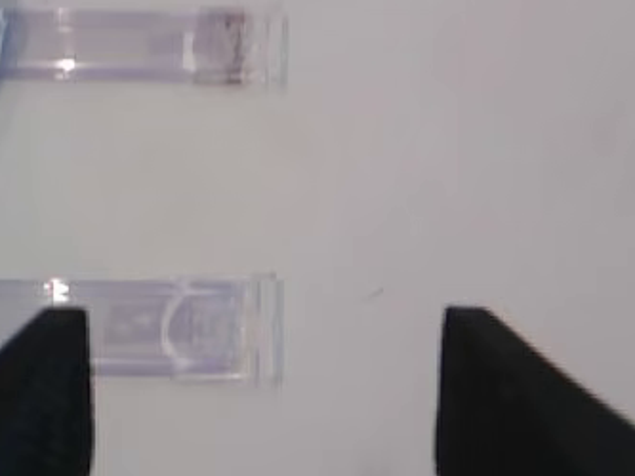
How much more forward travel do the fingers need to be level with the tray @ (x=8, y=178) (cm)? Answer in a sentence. The along-axis distance from the fingertips to the tray @ (x=8, y=178) works out to 23.2 centimeters.
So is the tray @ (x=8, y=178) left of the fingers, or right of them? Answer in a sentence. To line up with the tray @ (x=8, y=178), the gripper must shift left.
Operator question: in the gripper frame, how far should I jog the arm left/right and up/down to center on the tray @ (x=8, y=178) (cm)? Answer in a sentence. Aligning the claw with the tray @ (x=8, y=178) in the gripper's frame takes 9.8 centimeters left and 6.6 centimeters down.
